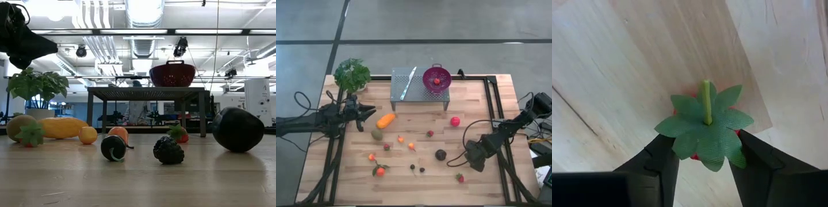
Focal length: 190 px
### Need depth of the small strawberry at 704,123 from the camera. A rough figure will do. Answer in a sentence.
The small strawberry at 704,123 lies at roughly 3 in from the camera.

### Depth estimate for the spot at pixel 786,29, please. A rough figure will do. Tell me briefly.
The spot at pixel 786,29 sits 3 in from the camera.

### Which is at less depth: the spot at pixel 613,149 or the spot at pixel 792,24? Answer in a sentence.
Weighing the spot at pixel 613,149 against the spot at pixel 792,24 for camera distance, the nearer is the spot at pixel 792,24.

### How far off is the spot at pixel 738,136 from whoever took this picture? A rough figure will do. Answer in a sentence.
By my estimate, the spot at pixel 738,136 is 3 in from the camera.

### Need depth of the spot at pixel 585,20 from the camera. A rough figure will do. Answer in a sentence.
The camera sees the spot at pixel 585,20 at a depth of 3 in.

